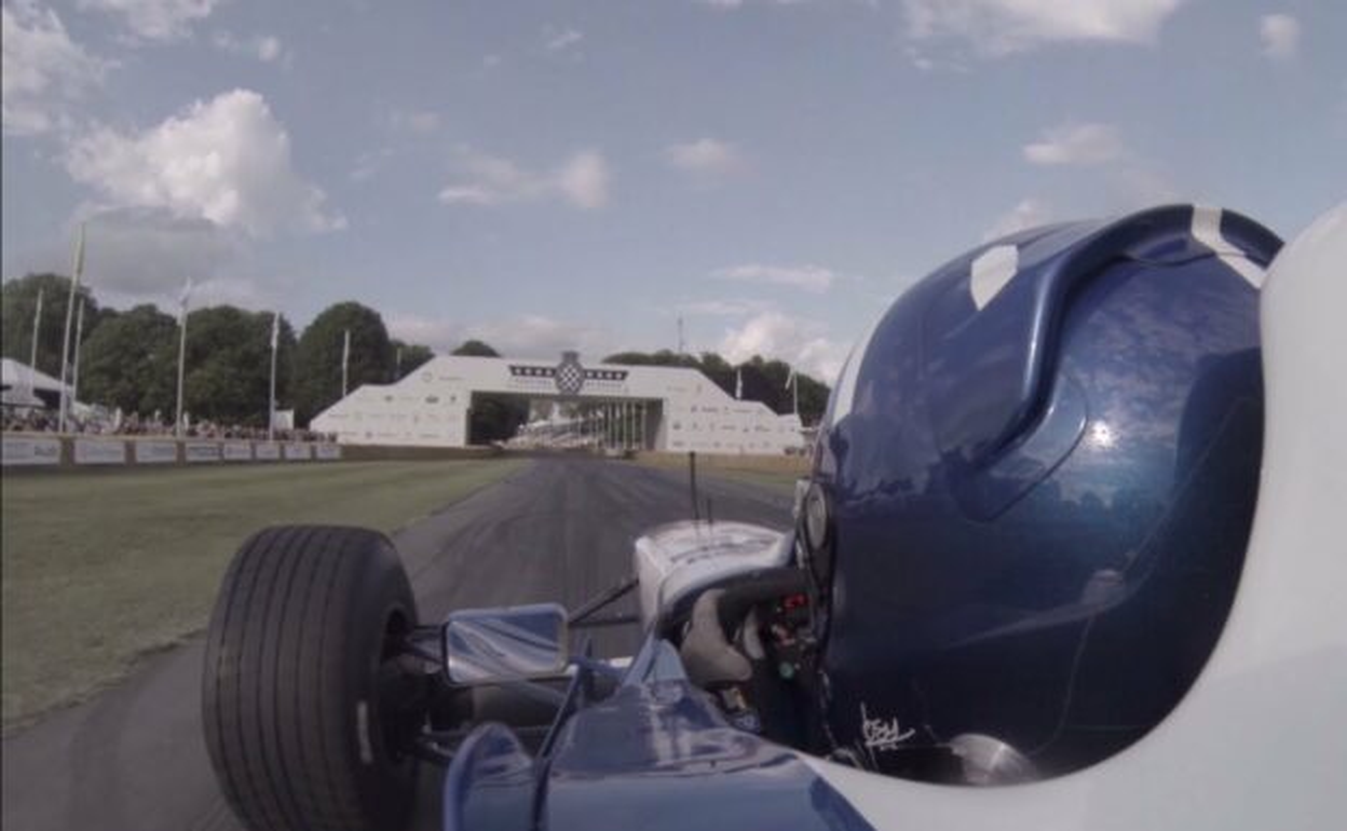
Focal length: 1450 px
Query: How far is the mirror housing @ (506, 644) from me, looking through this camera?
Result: 1.870 metres
